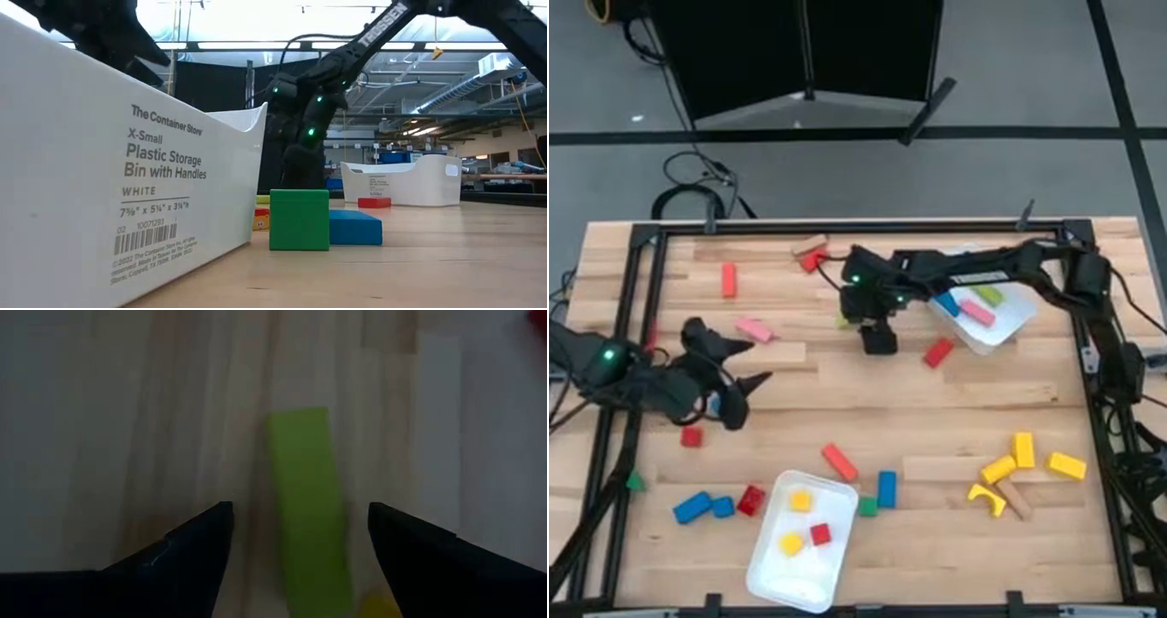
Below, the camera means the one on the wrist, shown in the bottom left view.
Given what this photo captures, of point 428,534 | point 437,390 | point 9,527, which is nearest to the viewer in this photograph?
point 428,534

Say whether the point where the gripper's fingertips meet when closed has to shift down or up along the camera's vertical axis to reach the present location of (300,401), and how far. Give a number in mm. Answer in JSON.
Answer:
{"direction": "up", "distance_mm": 46}

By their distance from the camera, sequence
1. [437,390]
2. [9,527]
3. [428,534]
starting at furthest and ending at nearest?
[437,390] → [9,527] → [428,534]

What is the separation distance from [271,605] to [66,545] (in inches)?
3.27

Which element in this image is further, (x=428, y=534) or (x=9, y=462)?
(x=9, y=462)

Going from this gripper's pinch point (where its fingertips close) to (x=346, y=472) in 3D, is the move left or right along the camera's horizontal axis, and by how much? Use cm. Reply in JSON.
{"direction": "right", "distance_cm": 2.0}

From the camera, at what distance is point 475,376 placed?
0.429 ft

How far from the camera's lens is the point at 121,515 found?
0.108 metres

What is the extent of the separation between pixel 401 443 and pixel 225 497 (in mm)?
80

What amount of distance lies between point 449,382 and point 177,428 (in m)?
0.124

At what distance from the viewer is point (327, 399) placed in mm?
121

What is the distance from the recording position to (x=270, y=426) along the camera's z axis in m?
0.107

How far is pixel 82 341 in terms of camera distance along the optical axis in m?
0.111

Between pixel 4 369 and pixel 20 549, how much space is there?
69 mm

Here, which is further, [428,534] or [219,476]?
[219,476]

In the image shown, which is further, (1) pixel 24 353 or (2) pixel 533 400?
(2) pixel 533 400

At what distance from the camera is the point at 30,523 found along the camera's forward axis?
0.104 metres

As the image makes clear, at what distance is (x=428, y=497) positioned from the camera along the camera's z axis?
123mm

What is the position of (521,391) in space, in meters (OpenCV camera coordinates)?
(0.119, -0.036, 0.133)

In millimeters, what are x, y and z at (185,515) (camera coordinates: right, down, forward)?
(-36, 20, 111)

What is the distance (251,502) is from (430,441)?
85mm

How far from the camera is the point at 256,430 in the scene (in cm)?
11.7

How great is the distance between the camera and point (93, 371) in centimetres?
11.1

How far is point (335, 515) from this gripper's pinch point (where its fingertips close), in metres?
0.013

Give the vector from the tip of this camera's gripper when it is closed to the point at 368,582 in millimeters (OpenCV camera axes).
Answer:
(29, 31, 8)

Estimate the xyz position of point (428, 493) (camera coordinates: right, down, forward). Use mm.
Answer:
(68, 13, 123)

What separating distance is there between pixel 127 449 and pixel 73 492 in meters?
0.025
